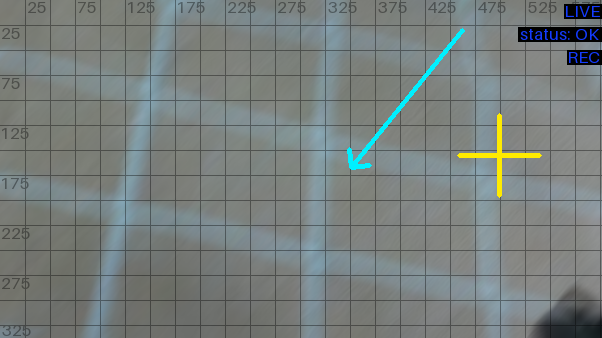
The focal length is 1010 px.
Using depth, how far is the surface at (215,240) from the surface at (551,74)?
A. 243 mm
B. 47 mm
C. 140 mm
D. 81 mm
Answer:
C
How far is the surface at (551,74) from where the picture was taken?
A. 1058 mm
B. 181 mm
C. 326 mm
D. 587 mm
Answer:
C
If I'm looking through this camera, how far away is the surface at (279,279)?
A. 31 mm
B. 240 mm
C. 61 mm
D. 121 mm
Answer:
B
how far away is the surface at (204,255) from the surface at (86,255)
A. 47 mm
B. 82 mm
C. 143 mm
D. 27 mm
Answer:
D
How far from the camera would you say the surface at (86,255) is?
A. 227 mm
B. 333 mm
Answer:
A
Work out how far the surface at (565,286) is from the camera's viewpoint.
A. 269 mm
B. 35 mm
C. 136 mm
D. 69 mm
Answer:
A
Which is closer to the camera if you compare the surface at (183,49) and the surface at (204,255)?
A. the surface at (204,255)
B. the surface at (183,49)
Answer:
A
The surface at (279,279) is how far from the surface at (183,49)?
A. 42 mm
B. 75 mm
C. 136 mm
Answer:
B
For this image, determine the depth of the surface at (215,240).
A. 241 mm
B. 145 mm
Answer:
A
